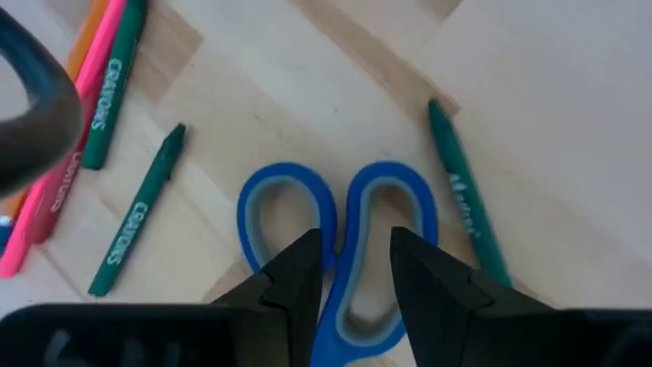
camera to the point at (88, 218) distance pls 15.5 centimetres
camera to the point at (364, 27) distance pls 12.7 centimetres
camera to the point at (279, 39) distance pls 13.4 centimetres
